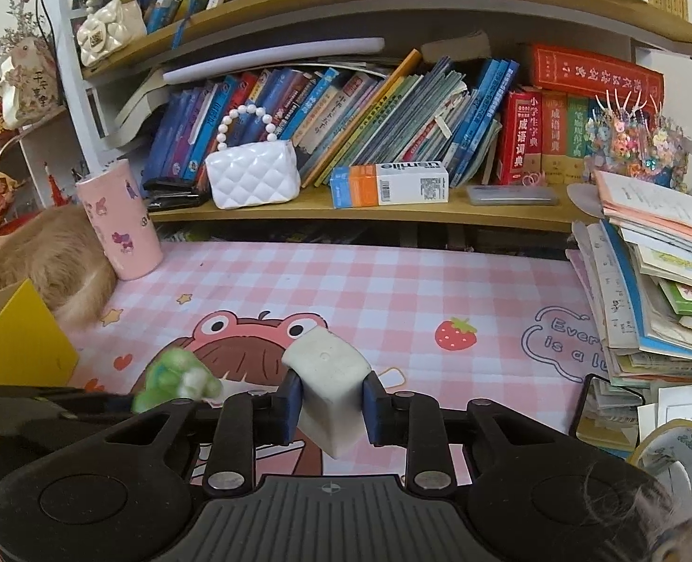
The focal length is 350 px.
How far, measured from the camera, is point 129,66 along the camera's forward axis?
17.61 inches

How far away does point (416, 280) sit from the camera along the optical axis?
36.9 cm

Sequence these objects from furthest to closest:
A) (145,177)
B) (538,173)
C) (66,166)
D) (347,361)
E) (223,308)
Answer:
1. (66,166)
2. (145,177)
3. (538,173)
4. (223,308)
5. (347,361)

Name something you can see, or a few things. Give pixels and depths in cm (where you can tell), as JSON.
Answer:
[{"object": "pale grey-white cube", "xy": [330, 382], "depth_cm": 12.5}, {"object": "cat", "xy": [45, 264], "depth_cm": 37.3}, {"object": "tape roll", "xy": [676, 457]}, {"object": "pink cup", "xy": [120, 222], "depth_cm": 39.6}, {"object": "carton", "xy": [389, 184], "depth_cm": 41.5}, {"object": "white quilted purse", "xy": [252, 175], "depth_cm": 44.7}]

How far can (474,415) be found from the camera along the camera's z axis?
80mm

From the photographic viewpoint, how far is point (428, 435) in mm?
73

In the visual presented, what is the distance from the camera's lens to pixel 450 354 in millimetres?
283

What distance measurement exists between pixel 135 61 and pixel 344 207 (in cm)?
44.9

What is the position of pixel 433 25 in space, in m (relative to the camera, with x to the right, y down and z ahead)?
(0.126, -0.355, 0.383)

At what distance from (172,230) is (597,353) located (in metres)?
0.622

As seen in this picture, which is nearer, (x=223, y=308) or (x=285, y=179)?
(x=223, y=308)

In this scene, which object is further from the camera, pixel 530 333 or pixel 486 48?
pixel 486 48

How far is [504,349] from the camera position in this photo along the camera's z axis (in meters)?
0.279

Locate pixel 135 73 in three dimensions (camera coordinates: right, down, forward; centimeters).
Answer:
(-38.3, -39.4, 48.5)

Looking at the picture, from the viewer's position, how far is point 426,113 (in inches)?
15.92

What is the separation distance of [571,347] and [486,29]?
1.428ft

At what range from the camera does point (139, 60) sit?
44.1cm

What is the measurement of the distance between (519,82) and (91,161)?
67.4 centimetres
